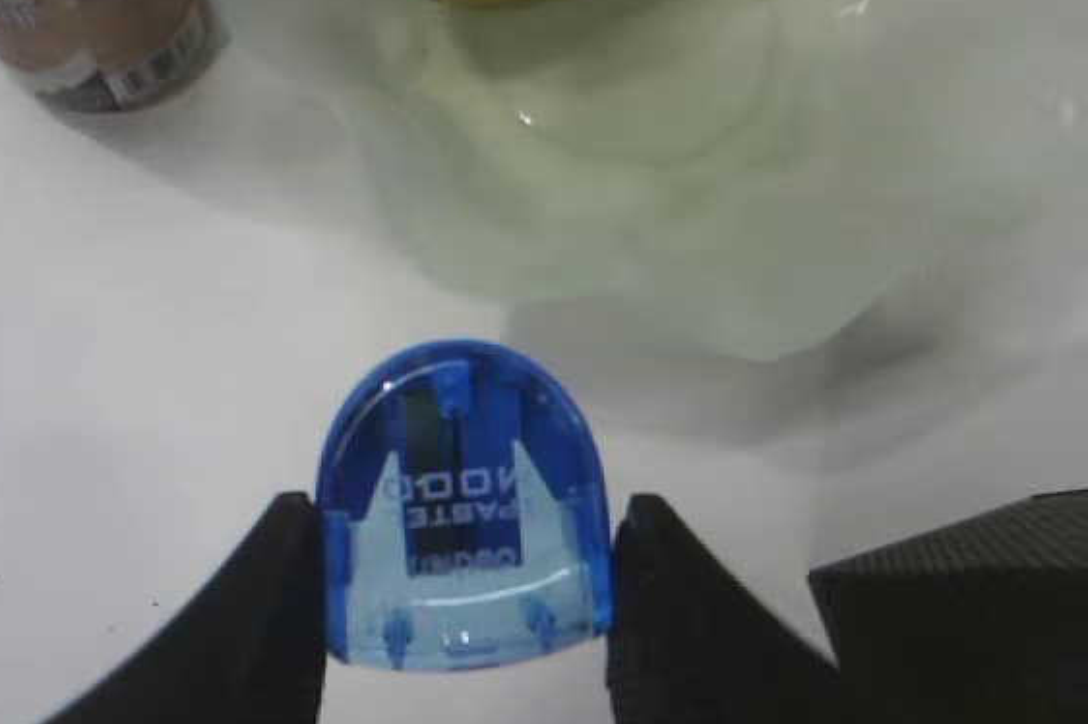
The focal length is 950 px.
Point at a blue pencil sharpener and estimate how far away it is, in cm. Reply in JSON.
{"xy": [467, 504], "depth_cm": 11.5}
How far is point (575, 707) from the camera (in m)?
0.231
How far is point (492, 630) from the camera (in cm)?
11.6
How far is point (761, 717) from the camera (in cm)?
7.2
